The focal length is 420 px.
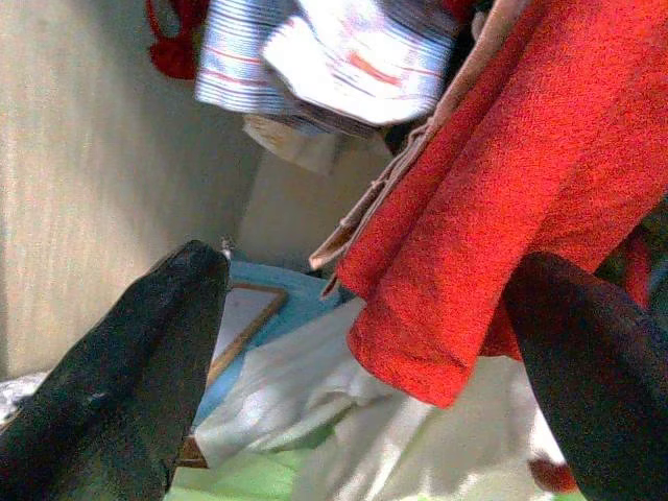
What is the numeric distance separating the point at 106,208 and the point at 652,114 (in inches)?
20.87

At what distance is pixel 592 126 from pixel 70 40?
0.45 metres

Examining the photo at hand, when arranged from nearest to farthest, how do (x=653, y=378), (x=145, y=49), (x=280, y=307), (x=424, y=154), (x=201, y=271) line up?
(x=653, y=378) < (x=201, y=271) < (x=424, y=154) < (x=145, y=49) < (x=280, y=307)

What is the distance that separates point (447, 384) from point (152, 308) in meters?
0.07

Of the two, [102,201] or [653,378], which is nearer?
[653,378]

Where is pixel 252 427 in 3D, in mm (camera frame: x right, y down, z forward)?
(-80, 174, 405)

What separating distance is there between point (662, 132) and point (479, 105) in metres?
0.04

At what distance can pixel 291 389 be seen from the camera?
1.359 feet

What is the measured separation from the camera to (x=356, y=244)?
112 millimetres

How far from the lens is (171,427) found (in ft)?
0.23

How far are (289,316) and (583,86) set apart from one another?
0.50 metres

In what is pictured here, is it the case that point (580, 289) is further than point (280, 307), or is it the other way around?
point (280, 307)

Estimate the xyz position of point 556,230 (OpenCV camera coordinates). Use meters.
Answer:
(0.052, -0.004, 0.097)

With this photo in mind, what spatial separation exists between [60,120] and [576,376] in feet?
1.57

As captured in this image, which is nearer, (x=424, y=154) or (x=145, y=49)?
(x=424, y=154)

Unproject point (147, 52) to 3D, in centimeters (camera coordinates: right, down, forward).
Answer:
(-19.5, -20.3, 43.4)

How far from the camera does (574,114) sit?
3.04 inches

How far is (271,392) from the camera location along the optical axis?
1.399 ft

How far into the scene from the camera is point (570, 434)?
0.08 meters

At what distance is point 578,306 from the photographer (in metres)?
0.07

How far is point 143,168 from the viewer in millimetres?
505

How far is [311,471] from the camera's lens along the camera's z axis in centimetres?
30.0

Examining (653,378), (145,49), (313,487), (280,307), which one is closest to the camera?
(653,378)
